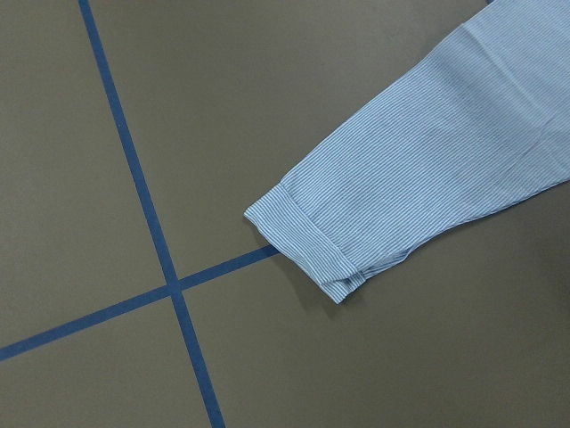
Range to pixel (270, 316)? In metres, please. Depth: 0.347 m.
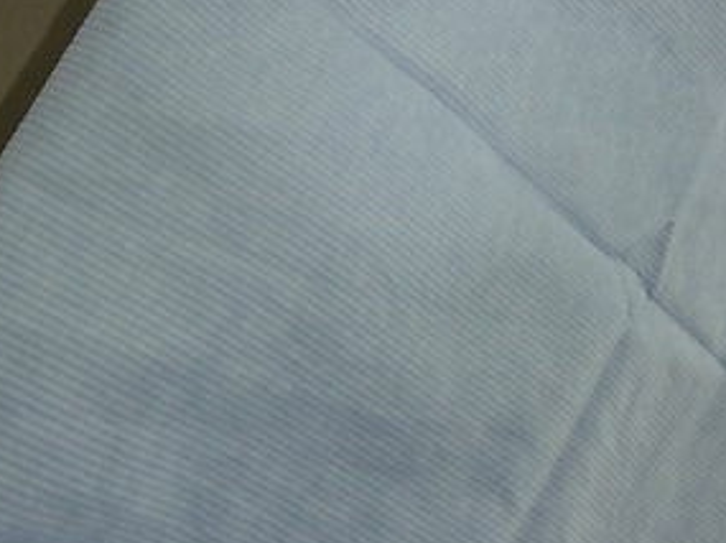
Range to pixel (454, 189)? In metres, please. Depth: 0.368 m.
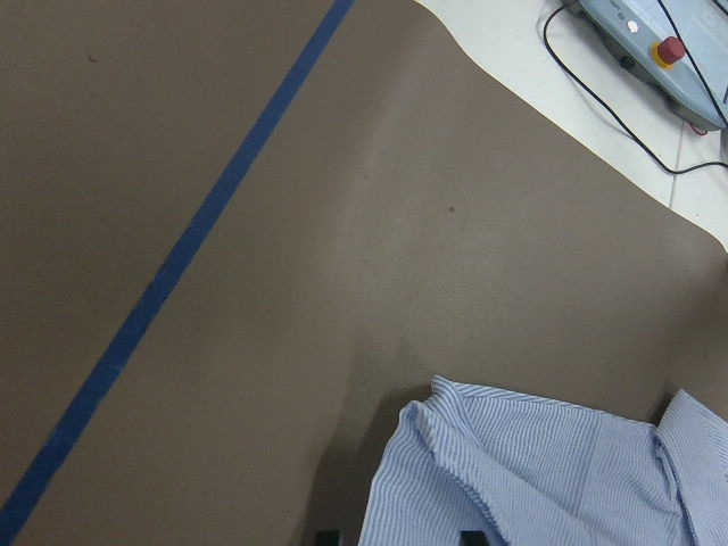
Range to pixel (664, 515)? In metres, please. Depth: 0.332 m.
